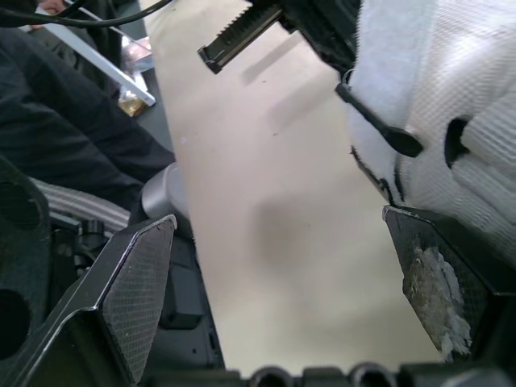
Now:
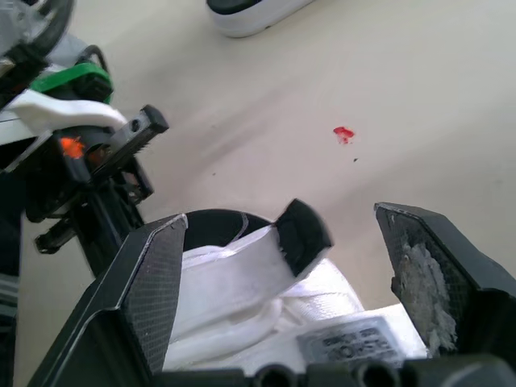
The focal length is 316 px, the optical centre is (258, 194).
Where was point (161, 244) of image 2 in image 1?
on the gripper
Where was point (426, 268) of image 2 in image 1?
on the gripper
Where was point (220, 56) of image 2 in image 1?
out of view
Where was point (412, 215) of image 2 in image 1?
on the gripper
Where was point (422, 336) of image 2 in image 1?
on the gripper
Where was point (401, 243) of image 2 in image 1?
on the gripper
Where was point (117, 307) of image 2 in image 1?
on the gripper
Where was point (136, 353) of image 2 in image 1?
on the gripper
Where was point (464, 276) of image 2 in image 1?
on the gripper
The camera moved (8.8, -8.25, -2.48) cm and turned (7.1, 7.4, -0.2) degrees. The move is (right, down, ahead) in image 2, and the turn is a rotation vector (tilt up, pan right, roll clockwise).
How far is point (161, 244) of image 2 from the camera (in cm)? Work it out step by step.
Same point in image 1: it moves with the camera, so can't triangulate
Estimated depth ~ 8.2 cm
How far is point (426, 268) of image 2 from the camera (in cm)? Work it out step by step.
Same point in image 1: it moves with the camera, so can't triangulate
Estimated depth ~ 7.4 cm
